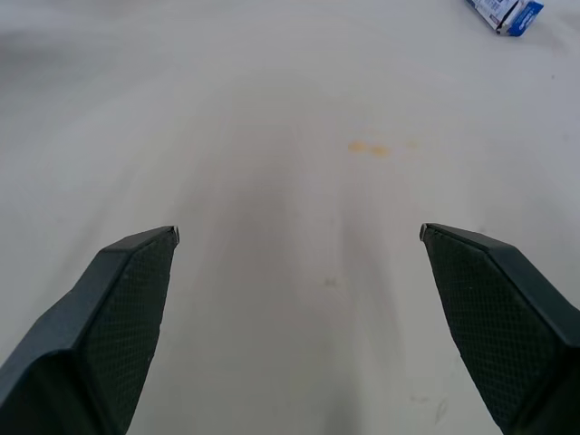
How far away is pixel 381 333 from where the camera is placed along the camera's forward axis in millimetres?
139

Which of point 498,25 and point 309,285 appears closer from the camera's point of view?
point 309,285

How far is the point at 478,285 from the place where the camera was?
0.075 m

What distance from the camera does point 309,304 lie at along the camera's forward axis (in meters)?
0.146

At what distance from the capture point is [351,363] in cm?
13.1

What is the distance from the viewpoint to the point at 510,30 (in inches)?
15.20

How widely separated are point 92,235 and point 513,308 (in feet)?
0.528

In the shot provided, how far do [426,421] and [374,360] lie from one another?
2.5cm

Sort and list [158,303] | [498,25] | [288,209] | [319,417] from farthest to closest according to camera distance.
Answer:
[498,25], [288,209], [319,417], [158,303]

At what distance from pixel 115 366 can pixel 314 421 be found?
78 mm

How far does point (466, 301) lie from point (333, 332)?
0.068 meters

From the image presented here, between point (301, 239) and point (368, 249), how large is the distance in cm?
3.2

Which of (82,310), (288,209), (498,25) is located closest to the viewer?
(82,310)

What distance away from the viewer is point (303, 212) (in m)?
0.183

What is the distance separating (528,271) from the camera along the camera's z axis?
6.7 centimetres

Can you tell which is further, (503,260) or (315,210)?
(315,210)

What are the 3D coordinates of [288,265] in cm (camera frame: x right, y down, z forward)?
(0.2, 2.1, 15.8)

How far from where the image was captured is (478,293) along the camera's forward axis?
7.5cm

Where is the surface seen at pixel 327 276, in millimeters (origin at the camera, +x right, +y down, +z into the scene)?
(19, 26, 156)

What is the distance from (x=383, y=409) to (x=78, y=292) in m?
0.104

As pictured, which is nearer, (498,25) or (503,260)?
(503,260)

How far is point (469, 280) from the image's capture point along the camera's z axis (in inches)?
3.09

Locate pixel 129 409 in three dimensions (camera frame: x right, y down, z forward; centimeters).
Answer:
(-3.0, 3.7, 6.8)
